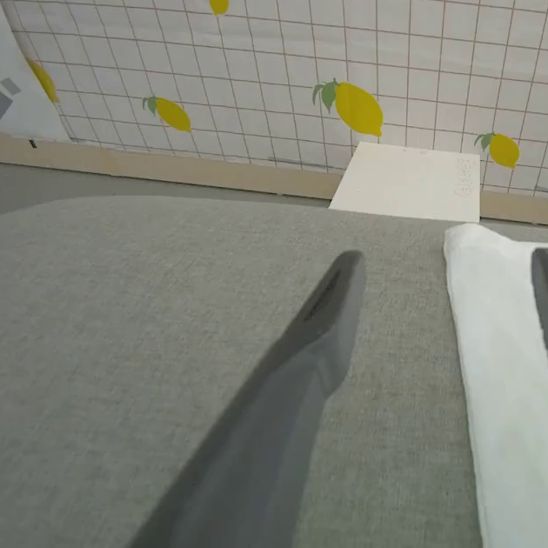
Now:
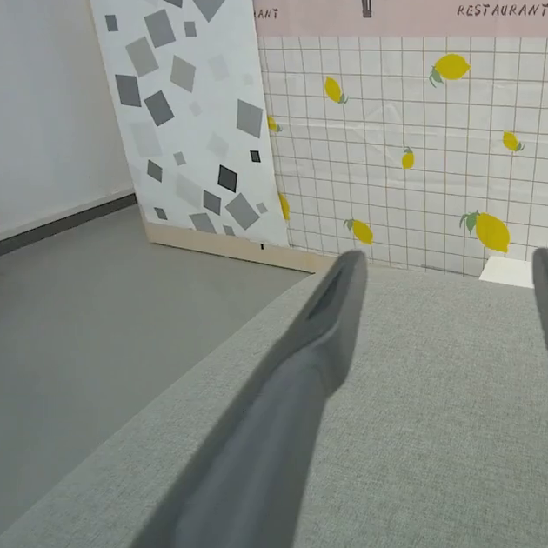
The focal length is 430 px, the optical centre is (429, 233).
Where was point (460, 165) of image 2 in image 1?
[301, 9]
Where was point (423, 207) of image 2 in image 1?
[256, 76]
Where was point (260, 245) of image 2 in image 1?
[29, 142]
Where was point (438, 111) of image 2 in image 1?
out of view
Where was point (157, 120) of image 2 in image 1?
out of view
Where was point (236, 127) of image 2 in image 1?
out of view
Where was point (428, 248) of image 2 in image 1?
[274, 134]
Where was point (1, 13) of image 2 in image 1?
out of view
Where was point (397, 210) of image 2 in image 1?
[218, 81]
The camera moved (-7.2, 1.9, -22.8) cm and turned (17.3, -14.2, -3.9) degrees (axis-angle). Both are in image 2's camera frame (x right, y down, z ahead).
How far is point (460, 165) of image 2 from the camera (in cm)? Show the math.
Same point in image 1: (301, 9)
Lens distortion: small
Corrected for the turn = (301, 9) rotated by (-17.3, 14.2, 3.9) degrees = (428, 157)
Parallax in x = 428 - 460 = -32 px
Pixels from centre = 428 - 429 = -1 px
Depth = (focal length * move right - pixels from centre * move ahead) / parallax = (430 * (-7.2) - (-1) * (-22.8)) / (-32) = (-3096 - 22.8) / (-32) = -3118.8 / (-32) = 97.5 cm
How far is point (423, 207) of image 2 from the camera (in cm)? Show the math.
Same point in image 1: (256, 76)
Lens distortion: small
Corrected for the turn = (256, 76) rotated by (-17.3, 14.2, 3.9) degrees = (383, 211)
Parallax in x = 383 - 423 = -40 px
Pixels from centre = 383 - 429 = -46 px
Depth = (focal length * move right - pixels from centre * move ahead) / parallax = (430 * (-7.2) - (-46) * (-22.8)) / (-40) = (-3096 - 1048.8) / (-40) = -4144.8 / (-40) = 103.6 cm
